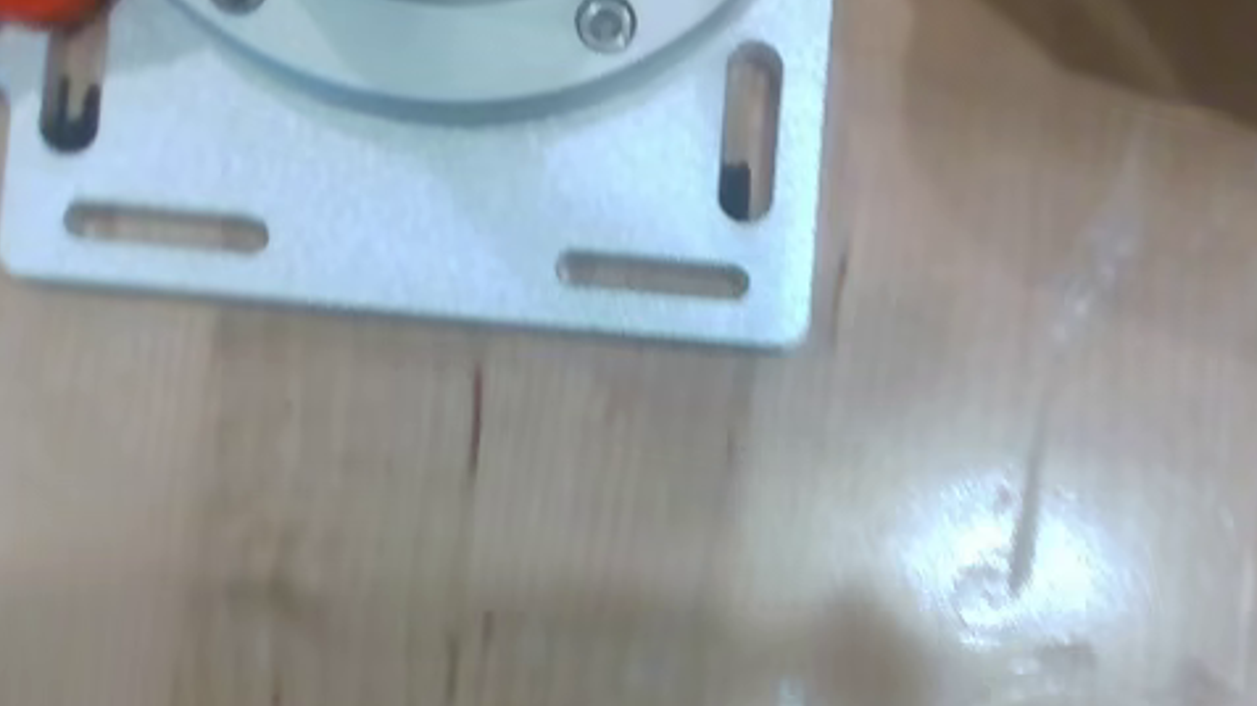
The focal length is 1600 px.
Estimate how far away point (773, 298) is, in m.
0.264
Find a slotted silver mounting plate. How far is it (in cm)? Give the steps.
Position in the image: (396, 214)
Edge pixels: (9, 142), (820, 142)
Size in pixels = 820 − 9 = 811 px
True size ≈ 12.8 cm
Depth = focal length × true size ÷ size in pixels = 1600 × 12.8 ÷ 811 = 25.3 cm
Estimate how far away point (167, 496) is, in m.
0.260
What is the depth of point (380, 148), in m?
0.258
